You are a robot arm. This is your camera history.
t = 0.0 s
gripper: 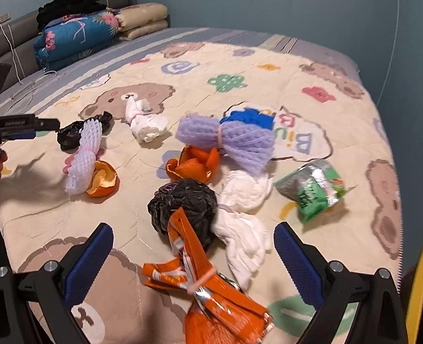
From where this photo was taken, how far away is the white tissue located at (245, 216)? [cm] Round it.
20
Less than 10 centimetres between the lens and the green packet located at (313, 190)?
no
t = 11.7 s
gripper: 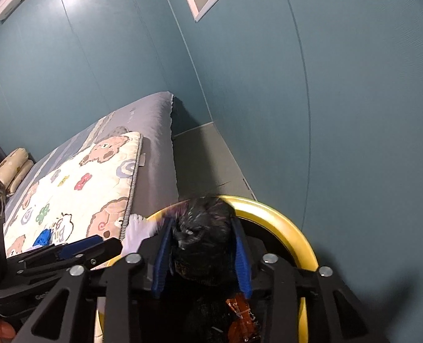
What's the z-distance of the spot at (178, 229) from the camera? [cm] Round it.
11
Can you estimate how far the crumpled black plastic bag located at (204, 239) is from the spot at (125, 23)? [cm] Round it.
176
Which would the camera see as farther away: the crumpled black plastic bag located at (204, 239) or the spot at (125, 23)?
spot at (125, 23)
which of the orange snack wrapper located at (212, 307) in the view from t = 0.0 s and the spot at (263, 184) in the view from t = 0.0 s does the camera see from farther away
spot at (263, 184) in the view from t = 0.0 s
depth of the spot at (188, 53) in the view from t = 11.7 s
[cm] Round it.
139
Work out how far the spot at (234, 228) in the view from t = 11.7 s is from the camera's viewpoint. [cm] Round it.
11
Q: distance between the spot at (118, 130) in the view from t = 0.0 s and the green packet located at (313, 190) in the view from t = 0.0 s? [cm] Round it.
33
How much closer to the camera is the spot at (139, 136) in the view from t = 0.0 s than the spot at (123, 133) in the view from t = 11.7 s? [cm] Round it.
48
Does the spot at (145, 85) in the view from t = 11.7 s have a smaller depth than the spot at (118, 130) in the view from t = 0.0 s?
no
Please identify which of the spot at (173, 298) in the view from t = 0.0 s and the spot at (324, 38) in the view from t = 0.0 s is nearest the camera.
spot at (173, 298) in the view from t = 0.0 s
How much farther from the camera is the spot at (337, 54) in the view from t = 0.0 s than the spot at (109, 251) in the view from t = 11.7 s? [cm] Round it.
85
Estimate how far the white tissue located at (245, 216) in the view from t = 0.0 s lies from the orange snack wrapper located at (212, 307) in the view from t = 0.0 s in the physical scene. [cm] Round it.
10
